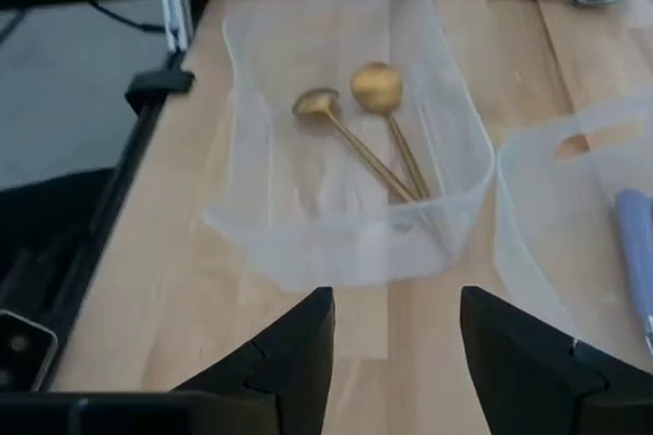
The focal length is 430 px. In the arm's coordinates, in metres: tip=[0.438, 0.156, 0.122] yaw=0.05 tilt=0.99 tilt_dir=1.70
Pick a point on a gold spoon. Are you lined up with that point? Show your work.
Gold spoon: pixel (317, 100)
Where the gripper would land, going straight down: (419, 419)
Gap right in the image ~ -0.063 m
Gap up in the image ~ 0.230 m
Image right, in the arm's axes = (cos(yaw), sin(yaw)) = (cos(0.05), sin(0.05)) = (0.999, 0.050)
Image up, in the arm's axes = (-sin(yaw), cos(yaw)) = (-0.050, 0.999)
Move = gap right * image right + gap up * image up = -0.063 * (0.999, 0.050) + 0.230 * (-0.050, 0.999) = (-0.074, 0.227) m
Target = tip + move = (0.438, 0.156) + (-0.074, 0.227) = (0.364, 0.383) m
Distance to move = sqrt((-0.074)**2 + 0.227**2) = 0.239 m
Lined up (within 0.02 m)? 0.239 >= 0.02, so no
